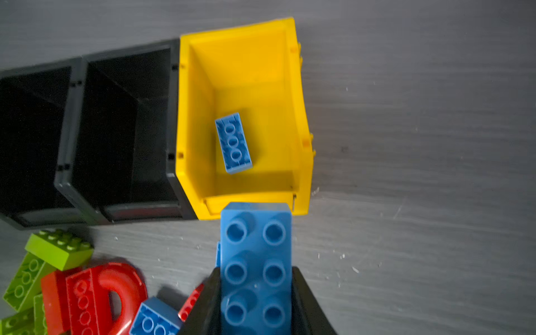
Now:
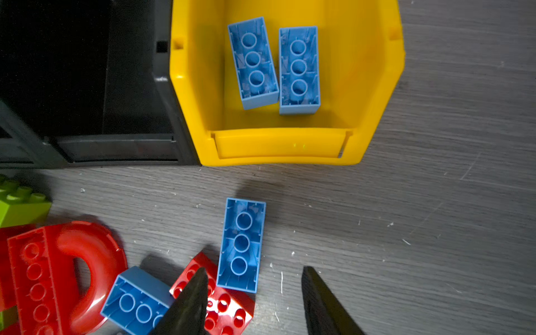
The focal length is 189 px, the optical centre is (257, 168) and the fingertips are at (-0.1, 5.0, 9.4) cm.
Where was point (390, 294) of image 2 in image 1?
[346, 313]
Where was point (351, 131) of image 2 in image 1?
[295, 194]
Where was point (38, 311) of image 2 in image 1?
[85, 333]
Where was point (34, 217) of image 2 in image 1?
[82, 260]
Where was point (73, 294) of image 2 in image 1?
[109, 319]
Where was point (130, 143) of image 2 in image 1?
[150, 208]
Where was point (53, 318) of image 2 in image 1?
out of view
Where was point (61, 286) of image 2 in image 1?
[101, 313]
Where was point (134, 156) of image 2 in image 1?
[153, 215]
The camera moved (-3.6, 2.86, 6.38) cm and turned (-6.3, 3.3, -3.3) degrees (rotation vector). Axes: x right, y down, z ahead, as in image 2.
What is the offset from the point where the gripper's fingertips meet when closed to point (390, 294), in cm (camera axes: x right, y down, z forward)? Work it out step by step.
In image 1: (346, 313)
Lens distortion: small
With the camera's turn undone = (346, 313) rotated by (6.3, -3.3, 3.3) degrees = (320, 284)
Shift in x = 320 − 390 = -70 px
Pixels from centre = 320 − 257 = 63 px
Depth = (focal length × move right − pixels from centre × move ahead) ÷ shift = (189 × (-3.6) − 63 × 6.38) ÷ (-70) = (-680.4 − 401.94) ÷ (-70) = -1082.34 ÷ (-70) = 15.5 cm
Right of the camera ≈ 11.1 cm
Down from the camera ≈ 9.8 cm
Offset = (right, down, depth) − fingertips = (11.1, 9.8, 15.5) − (-0.1, 5.0, 9.4) = (11.2, 4.8, 6.1) cm
Would closing now pinch that exact spot? no
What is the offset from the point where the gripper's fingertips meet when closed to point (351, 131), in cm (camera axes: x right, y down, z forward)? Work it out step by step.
In image 1: (295, 194)
Lens distortion: small
With the camera's turn undone = (295, 194) rotated by (6.3, -3.3, 3.3) degrees = (283, 175)
Shift in x = 283 − 351 = -68 px
Pixels from centre = 283 − 257 = 26 px
Depth = (focal length × move right − pixels from centre × move ahead) ÷ shift = (189 × (-3.6) − 26 × 6.38) ÷ (-68) = (-680.4 − 165.88) ÷ (-68) = -846.28 ÷ (-68) = 12.4 cm
Right of the camera = (x − centre x) × depth ÷ focal length = (351 − 257) × 12.4 ÷ 189 = 6.2 cm
Down from the camera = (y − centre y) × depth ÷ focal length = (131 − 168) × 12.4 ÷ 189 = -2.4 cm
Offset = (right, down, depth) − fingertips = (6.2, -2.4, 12.4) − (-0.1, 5.0, 9.4) = (6.3, -7.4, 3.0) cm
Would closing now pinch that exact spot? no
